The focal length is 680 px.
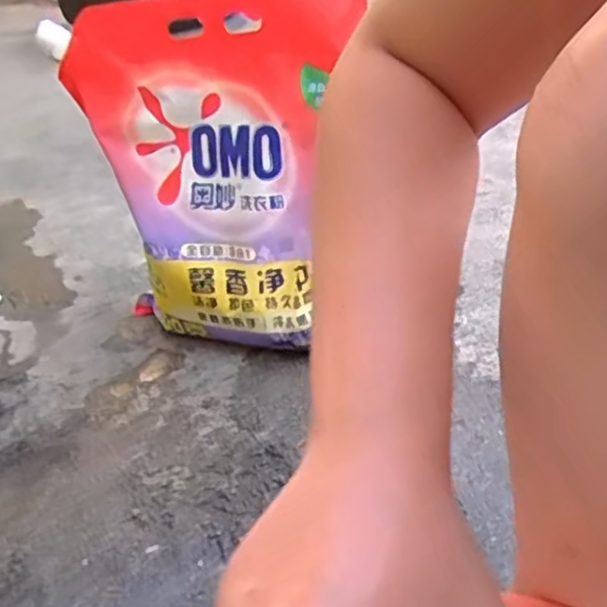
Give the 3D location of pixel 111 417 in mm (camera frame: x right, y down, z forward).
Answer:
(-202, 119, 724)

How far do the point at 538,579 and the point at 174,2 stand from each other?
550 mm

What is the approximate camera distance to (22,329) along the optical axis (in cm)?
85.4

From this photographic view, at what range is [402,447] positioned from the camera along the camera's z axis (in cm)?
24.4

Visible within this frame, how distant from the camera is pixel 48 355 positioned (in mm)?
814

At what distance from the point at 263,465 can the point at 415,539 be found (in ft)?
1.478

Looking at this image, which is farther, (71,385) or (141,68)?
(71,385)

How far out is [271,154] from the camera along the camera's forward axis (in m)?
0.668

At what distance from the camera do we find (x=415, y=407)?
25.9 cm

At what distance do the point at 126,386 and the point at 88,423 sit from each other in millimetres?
58

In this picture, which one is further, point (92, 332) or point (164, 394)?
point (92, 332)

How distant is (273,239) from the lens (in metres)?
0.704

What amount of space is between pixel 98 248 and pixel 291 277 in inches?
15.78

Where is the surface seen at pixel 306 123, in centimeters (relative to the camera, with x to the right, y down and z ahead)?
(0.3, -17.4, 65.8)

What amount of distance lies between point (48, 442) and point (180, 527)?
181 mm

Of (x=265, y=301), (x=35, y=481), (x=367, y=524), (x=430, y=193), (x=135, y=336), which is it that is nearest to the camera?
(x=367, y=524)

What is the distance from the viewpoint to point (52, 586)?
1.871 ft

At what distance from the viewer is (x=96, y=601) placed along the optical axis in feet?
1.826

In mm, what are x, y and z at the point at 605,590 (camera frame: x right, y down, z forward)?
(158, 150, 346)

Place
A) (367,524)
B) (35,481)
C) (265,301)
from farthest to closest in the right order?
(265,301) → (35,481) → (367,524)

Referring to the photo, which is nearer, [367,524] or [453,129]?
[367,524]

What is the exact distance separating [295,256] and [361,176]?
40.4cm

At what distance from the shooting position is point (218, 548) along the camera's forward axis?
592mm
